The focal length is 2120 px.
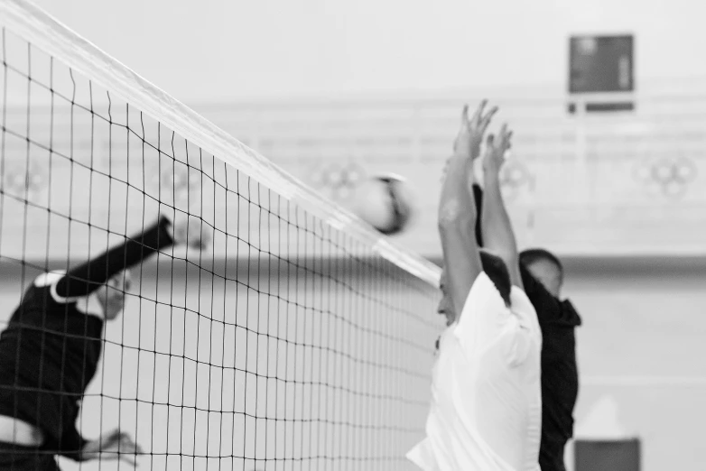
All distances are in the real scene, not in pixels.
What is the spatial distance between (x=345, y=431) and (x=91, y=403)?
9.00ft

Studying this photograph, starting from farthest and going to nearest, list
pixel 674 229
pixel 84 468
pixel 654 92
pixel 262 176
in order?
pixel 654 92, pixel 674 229, pixel 84 468, pixel 262 176

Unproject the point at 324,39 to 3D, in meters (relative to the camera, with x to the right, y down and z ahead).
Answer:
(-0.31, -2.15, 23.27)

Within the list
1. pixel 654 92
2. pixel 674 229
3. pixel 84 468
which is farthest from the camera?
pixel 654 92

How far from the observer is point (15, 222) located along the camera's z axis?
2037 centimetres

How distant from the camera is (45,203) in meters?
21.0

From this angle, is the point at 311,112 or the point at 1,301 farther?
the point at 311,112

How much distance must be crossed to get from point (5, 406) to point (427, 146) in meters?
13.6

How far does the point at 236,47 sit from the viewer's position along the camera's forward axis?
2378 centimetres

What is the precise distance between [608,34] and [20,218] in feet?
19.5

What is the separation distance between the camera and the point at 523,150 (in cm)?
2061

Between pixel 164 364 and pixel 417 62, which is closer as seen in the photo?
pixel 164 364

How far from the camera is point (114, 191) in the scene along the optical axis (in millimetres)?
21234

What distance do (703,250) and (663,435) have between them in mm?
1579

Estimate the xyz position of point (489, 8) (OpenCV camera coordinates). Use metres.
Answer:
(1.44, -2.38, 22.27)

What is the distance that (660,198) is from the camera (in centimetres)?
1798

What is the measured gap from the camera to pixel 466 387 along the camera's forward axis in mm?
5680

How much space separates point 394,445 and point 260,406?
2.98 m

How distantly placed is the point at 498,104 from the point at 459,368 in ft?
43.8

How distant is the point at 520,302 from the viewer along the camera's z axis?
596 centimetres

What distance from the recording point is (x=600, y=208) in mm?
18172

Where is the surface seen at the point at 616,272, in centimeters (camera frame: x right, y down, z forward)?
(219, 30, 1766)

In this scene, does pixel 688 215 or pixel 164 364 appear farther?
pixel 688 215
